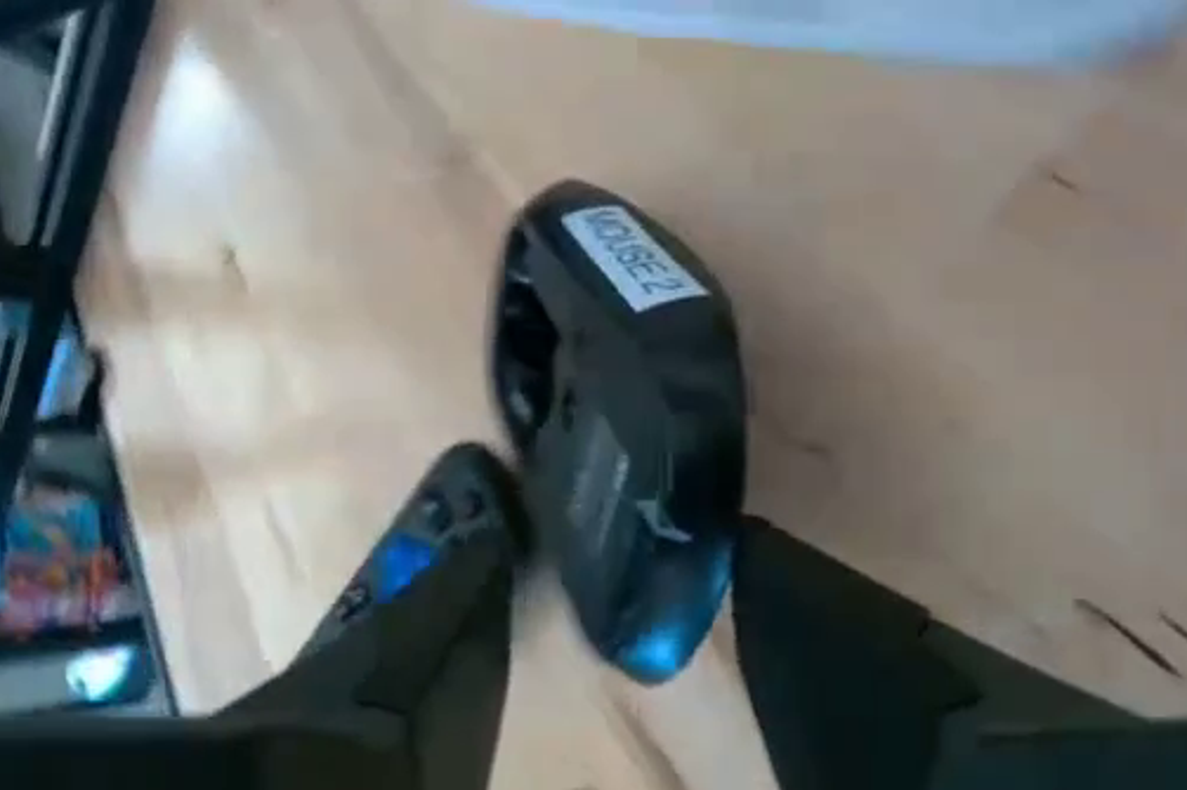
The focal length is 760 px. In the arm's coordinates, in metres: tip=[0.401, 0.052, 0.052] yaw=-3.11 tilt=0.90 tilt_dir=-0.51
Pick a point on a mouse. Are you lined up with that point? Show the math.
Mouse: at (621, 449)
Spot straight below the gripper: (648, 551)
Offset right in the picture ≈ -0.007 m
Offset up in the picture ≈ 0.015 m
Picture right, in the arm's axes = (cos(yaw), sin(yaw)) = (cos(-3.11), sin(-3.11)) = (-1.000, -0.032)
Picture up, in the arm's axes = (-sin(yaw), cos(yaw)) = (0.032, -1.000)
Move = offset right · picture right + offset up · picture up = -0.007 · (-1.000, -0.032) + 0.015 · (0.032, -1.000) = (0.007, -0.015) m
New position = tip + move = (0.401, 0.052) + (0.007, -0.015) = (0.408, 0.037) m
Length of the move = √(0.007² + (-0.015)²) = 0.017 m
Lined up (within 0.02 m)? 0.017 < 0.02, so yes
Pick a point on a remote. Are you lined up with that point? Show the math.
Remote: at (409, 548)
Spot straight below the gripper: (648, 551)
Offset right in the picture ≈ -0.109 m
Offset up in the picture ≈ -0.010 m
Picture right, in the arm's axes = (cos(yaw), sin(yaw)) = (cos(-3.11), sin(-3.11)) = (-1.000, -0.032)
Picture up, in the arm's axes = (-sin(yaw), cos(yaw)) = (0.032, -1.000)
Move = offset right · picture right + offset up · picture up = -0.109 · (-1.000, -0.032) + (-0.010) · (0.032, -1.000) = (0.109, 0.013) m
New position = tip + move = (0.401, 0.052) + (0.109, 0.013) = (0.510, 0.065) m
Length of the move = √(0.109² + 0.013²) = 0.110 m
Lined up (within 0.02 m)? 0.110 ≥ 0.02, so no
